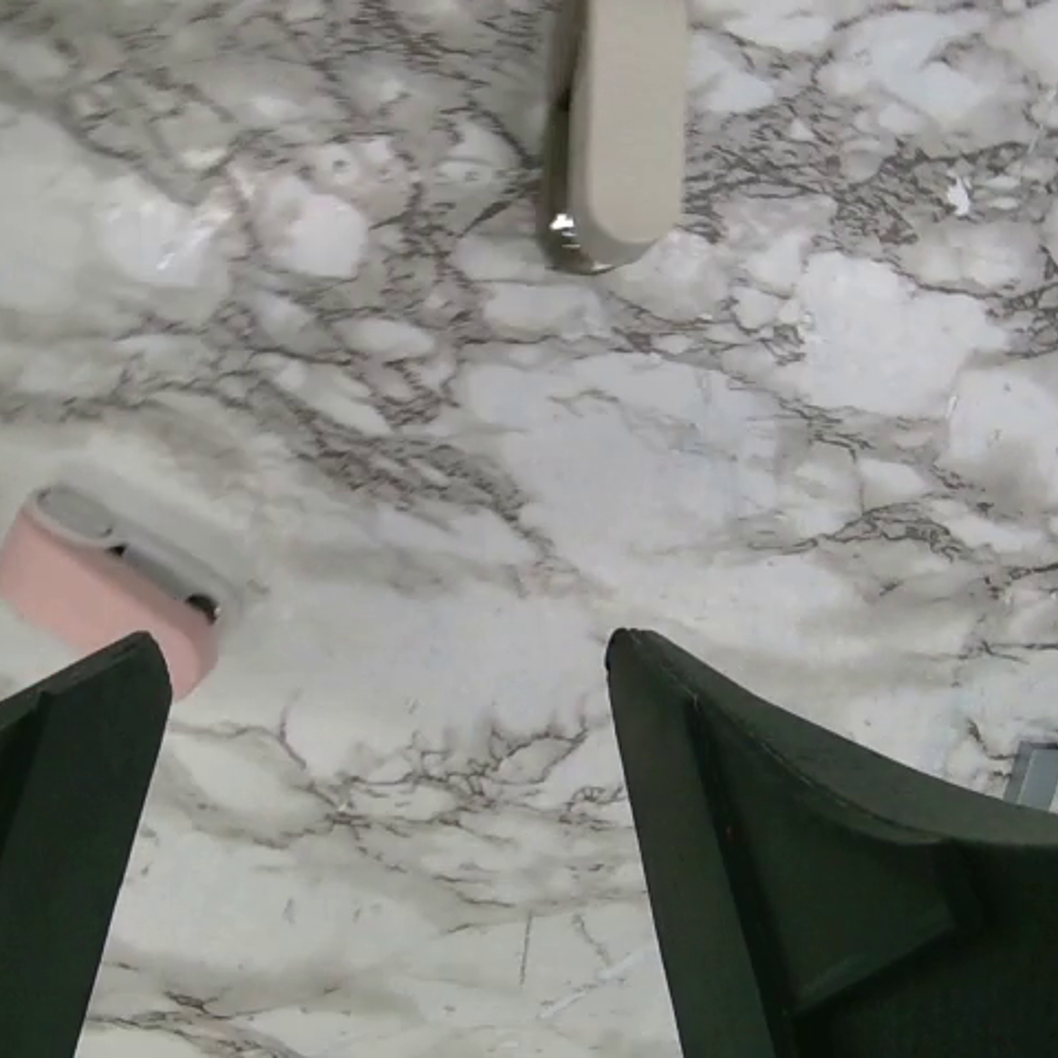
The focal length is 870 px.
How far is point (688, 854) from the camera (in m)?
0.11
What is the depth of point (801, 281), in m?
0.24
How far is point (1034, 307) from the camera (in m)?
0.24
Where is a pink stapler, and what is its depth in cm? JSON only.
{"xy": [84, 574], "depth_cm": 21.5}
